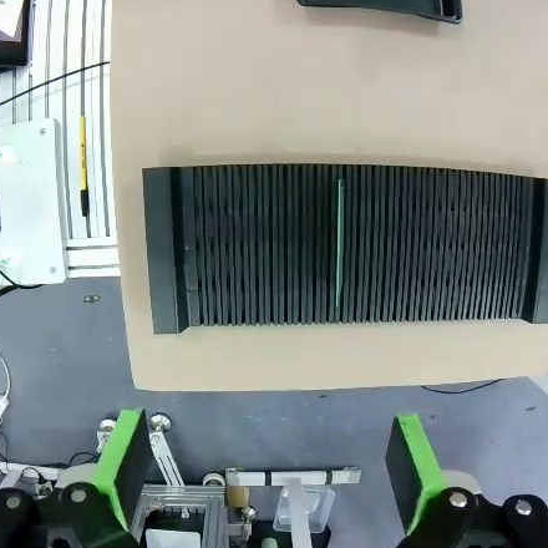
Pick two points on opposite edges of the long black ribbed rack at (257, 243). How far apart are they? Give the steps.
Physical size: about 17.5 cm
Edges: (352, 166), (357, 322)
Size in pixels = sqrt((357 - 352)^2 + (322 - 166)^2) = 156 px
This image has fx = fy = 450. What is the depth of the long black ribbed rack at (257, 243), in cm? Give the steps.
Distance from the camera = focal length * physical size / size in pixels = 450 * 17.5 / 156 = 50.5 cm
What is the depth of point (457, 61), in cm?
43.8
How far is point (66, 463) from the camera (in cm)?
162.6
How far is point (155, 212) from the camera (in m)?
0.44
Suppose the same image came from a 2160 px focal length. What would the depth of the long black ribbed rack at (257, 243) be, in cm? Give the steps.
Distance from the camera = focal length * physical size / size in pixels = 2160 * 17.5 / 156 = 242.3 cm
